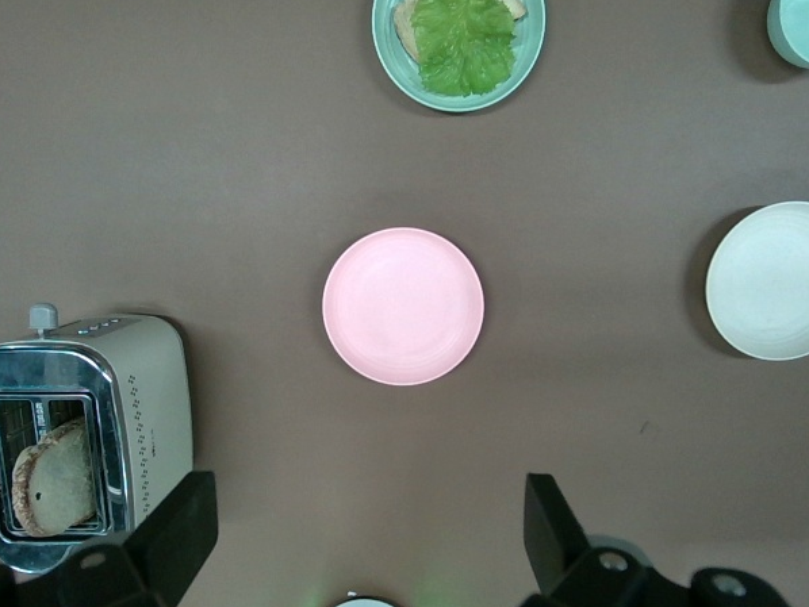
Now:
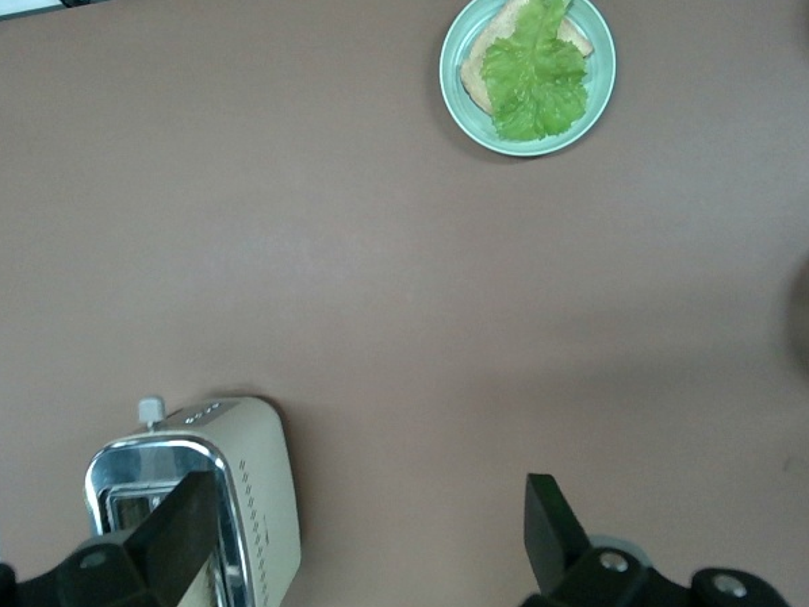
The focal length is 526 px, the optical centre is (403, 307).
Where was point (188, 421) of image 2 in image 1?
[81, 332]
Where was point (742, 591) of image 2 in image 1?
on the gripper
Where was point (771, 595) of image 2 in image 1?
on the gripper
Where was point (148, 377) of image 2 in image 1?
[49, 286]
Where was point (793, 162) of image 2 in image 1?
[693, 154]
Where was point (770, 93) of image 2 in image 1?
[683, 84]
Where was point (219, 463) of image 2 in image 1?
[107, 375]
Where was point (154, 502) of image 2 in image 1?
[37, 406]
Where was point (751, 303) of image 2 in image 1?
[636, 280]
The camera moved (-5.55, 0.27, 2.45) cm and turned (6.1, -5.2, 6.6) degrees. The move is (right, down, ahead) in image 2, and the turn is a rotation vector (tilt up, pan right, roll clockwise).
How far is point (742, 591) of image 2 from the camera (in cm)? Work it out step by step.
Match in image 1: it moves with the camera, so can't triangulate
Depth by eye ≈ 9.3 cm
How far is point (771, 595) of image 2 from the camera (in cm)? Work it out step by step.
Match in image 1: it moves with the camera, so can't triangulate
Depth by eye ≈ 9.5 cm
